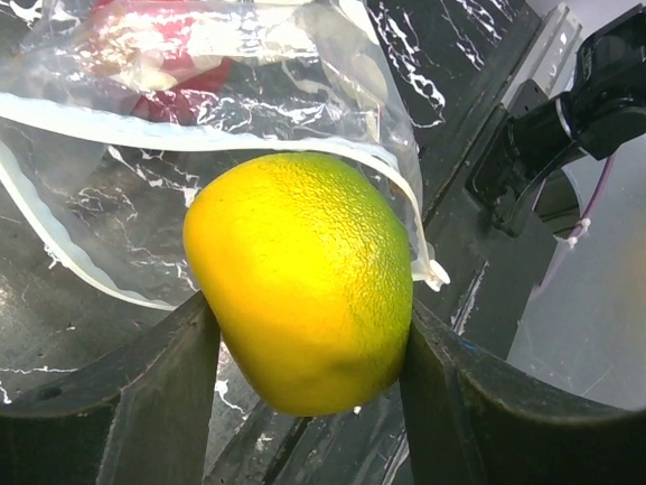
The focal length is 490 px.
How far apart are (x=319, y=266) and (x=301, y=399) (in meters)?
0.036

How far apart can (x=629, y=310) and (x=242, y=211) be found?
53.5cm

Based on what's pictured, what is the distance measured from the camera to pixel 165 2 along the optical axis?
0.678 feet

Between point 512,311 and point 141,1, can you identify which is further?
point 512,311

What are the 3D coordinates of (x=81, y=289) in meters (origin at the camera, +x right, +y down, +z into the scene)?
(-0.123, 0.024, 0.242)

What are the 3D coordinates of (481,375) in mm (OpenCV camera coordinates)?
(27, 23, 83)

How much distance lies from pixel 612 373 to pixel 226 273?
18.87 inches

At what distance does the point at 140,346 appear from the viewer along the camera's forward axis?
9.8 cm

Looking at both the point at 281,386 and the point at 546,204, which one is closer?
the point at 281,386

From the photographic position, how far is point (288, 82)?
20.8cm

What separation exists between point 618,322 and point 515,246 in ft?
0.525

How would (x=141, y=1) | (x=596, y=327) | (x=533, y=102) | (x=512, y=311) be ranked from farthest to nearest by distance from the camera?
(x=533, y=102)
(x=596, y=327)
(x=512, y=311)
(x=141, y=1)

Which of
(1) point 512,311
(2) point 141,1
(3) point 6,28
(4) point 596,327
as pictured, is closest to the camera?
(2) point 141,1

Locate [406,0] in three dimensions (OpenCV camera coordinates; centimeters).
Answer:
(8.1, -23.4, 46.7)

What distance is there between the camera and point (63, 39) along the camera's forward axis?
19.5 centimetres

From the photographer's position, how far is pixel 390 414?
0.321 metres

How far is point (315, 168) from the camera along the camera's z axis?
0.401 ft

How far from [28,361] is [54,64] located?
0.439 feet

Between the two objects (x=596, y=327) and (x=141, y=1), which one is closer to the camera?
(x=141, y=1)

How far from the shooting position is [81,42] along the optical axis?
19.3 centimetres

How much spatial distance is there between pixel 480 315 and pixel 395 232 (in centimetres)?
29.4

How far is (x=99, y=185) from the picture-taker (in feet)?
0.860

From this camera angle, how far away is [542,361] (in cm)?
41.4
